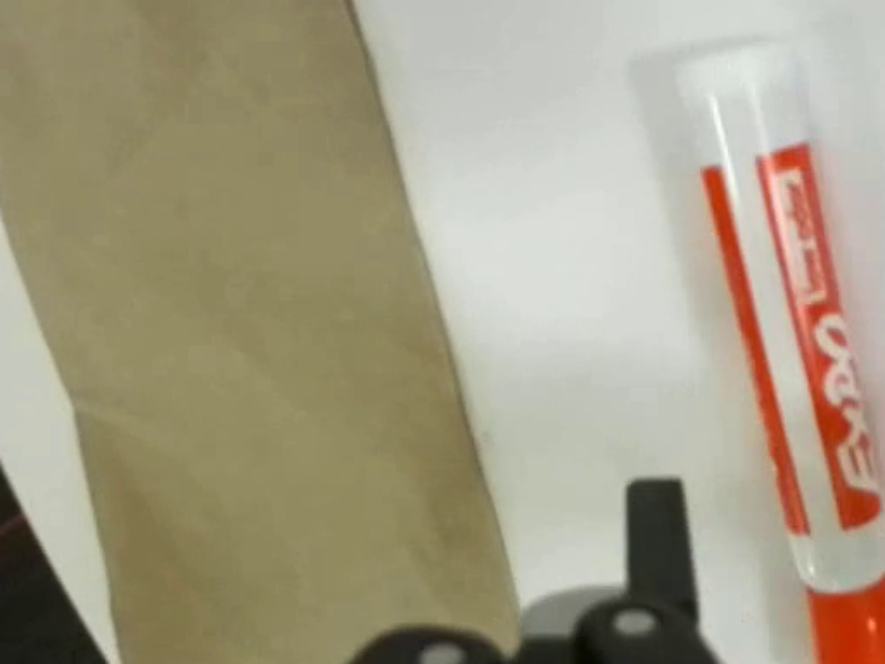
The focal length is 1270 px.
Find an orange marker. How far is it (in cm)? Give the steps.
Pixel: (745, 97)
Opposite edges: (758, 399), (855, 376)
Span in pixels = sqrt((855 - 758)^2 + (399 - 376)^2) = 100 px
Physical span ≈ 1.6 cm
Depth = focal length * physical span / span in pixels = 1270 * 1.6 / 100 = 20.3 cm
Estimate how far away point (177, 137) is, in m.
0.248
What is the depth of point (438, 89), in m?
0.224
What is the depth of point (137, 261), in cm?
26.1
